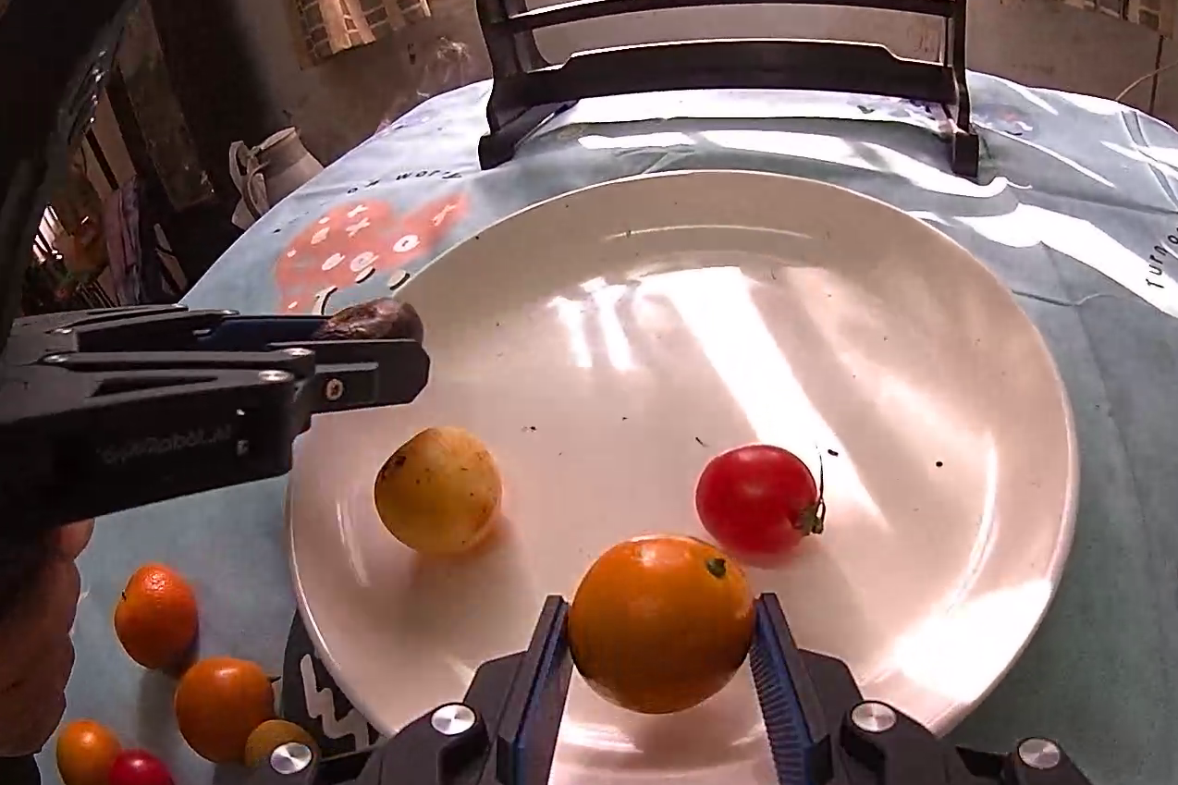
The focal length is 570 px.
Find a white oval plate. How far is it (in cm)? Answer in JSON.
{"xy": [619, 333], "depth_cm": 22.1}
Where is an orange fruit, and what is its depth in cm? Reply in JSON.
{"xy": [660, 625], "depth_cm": 10.1}
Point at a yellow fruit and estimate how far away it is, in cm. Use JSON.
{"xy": [439, 487], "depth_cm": 14.7}
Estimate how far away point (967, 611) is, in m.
0.124
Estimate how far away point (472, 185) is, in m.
0.333
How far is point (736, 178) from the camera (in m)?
0.236
